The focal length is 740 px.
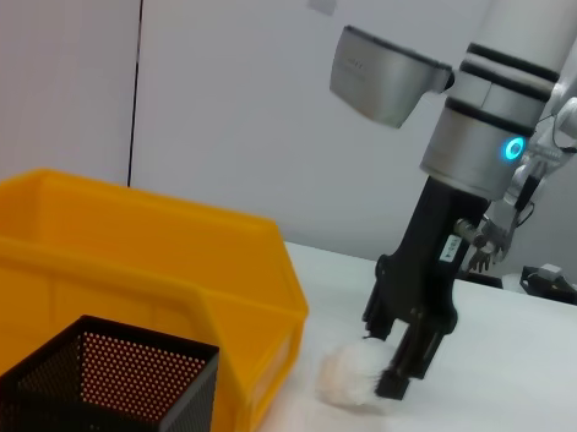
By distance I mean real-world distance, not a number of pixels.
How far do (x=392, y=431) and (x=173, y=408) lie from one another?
9.70 inches

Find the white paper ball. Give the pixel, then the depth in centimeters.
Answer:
(350, 377), 50.8 centimeters

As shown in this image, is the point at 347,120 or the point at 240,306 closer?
the point at 240,306

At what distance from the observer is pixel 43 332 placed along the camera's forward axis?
43.0cm

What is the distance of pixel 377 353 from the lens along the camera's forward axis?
0.51 meters

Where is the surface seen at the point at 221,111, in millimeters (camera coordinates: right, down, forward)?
(-75, -116, 843)

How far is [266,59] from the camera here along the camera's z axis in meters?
0.82

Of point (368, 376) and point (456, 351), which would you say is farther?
point (456, 351)

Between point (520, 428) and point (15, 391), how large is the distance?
1.204 ft

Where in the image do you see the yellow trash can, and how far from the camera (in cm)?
(83,258), 40.5 cm

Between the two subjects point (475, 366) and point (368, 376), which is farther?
point (475, 366)

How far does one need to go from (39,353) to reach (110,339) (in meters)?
0.04

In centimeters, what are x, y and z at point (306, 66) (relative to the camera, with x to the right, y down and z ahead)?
(2.0, -16.2, 81.5)

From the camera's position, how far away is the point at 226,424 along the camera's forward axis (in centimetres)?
41.1

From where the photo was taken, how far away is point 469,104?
432mm

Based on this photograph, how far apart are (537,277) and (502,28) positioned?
1.78 m

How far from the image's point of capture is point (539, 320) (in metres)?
0.73

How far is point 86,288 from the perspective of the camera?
0.41m

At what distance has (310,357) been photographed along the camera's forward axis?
58.8 centimetres
